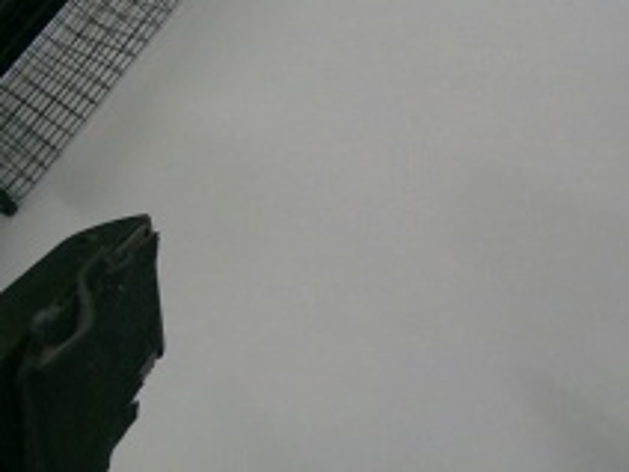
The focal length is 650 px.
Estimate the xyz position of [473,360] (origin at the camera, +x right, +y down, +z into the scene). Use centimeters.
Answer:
(5.0, 3.9, 20.1)

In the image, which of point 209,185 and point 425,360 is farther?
point 209,185

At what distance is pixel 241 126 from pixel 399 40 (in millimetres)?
90

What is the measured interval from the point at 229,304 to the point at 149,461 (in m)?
0.07

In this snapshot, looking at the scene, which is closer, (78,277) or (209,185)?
(78,277)

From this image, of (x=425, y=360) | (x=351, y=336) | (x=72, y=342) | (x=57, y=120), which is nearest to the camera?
(x=72, y=342)

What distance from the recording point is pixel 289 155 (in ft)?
0.96

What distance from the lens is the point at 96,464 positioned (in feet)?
0.25

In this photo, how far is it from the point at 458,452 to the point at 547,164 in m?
0.10

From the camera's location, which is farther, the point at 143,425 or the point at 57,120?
the point at 57,120

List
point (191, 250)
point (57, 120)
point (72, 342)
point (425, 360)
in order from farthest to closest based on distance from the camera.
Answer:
point (57, 120) → point (191, 250) → point (425, 360) → point (72, 342)

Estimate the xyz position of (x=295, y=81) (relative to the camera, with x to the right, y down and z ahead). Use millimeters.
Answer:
(-9, -76, 316)

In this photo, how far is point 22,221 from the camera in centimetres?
40.2

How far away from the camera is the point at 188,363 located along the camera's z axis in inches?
10.67

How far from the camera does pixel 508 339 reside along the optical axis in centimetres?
19.7

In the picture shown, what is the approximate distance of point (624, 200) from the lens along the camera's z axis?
0.640 feet

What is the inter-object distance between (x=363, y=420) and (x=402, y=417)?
14 millimetres

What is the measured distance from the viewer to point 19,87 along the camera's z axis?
0.49 metres

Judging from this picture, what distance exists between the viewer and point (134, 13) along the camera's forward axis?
0.45 meters

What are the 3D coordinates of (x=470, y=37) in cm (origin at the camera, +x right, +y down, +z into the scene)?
(6.6, -8.4, 26.4)

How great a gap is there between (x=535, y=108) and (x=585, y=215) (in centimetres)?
5.0

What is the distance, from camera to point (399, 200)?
24.7 centimetres

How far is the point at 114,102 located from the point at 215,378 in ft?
0.72
